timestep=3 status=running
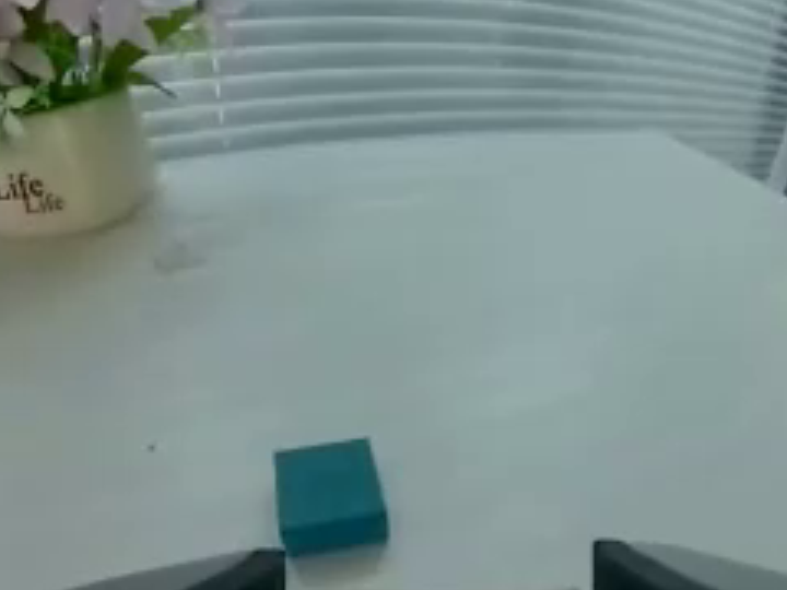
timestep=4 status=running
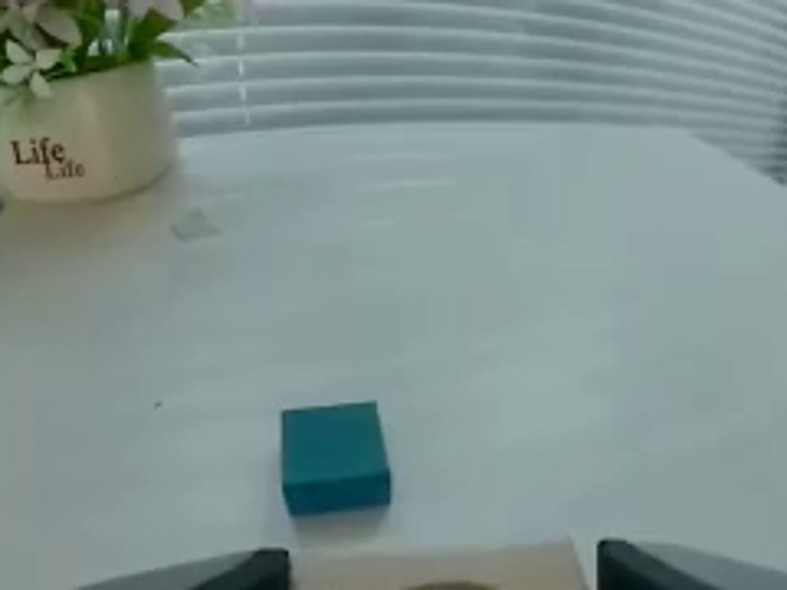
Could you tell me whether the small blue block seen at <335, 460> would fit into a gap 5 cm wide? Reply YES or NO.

YES

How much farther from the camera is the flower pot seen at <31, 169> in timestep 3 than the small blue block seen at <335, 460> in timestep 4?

9 cm

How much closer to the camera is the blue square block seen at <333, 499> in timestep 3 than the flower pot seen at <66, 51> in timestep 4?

7 cm

